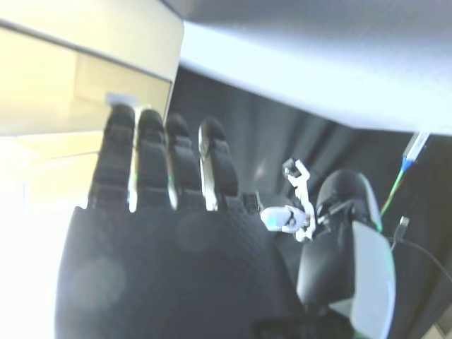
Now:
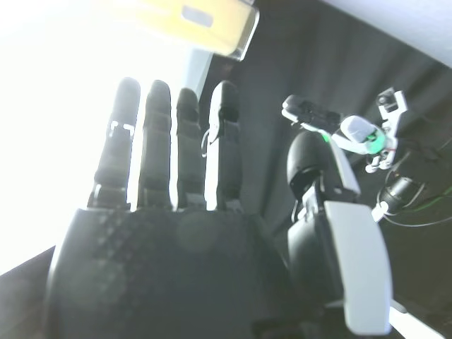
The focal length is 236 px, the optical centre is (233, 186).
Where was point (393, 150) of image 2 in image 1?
[313, 215]
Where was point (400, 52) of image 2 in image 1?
[299, 116]
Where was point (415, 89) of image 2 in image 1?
[320, 143]
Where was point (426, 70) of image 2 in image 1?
[323, 127]
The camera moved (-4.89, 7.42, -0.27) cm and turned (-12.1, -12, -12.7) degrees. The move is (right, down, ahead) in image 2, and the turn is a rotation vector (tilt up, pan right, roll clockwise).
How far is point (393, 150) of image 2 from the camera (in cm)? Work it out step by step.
Same point in image 1: (313, 215)
Lens distortion: small
Without the rotation = (313, 215) rotated by (12.1, 12, 12.7) degrees = (368, 190)
Disparity in y = 190 - 150 = 40 px
Pixels from centre = 190 - 186 = 4 px
Depth = (focal length * move down - pixels from centre * move ahead) / disparity = (236 * 7.42 - 4 * (-0.27)) / 40 = (1751.12 - (-1.08)) / 40 = 1752.2 / 40 = 43.8 cm
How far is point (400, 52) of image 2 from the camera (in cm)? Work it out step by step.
Same point in image 1: (299, 116)
Lens distortion: too large to triangulate
Estimated depth: about 69.3 cm
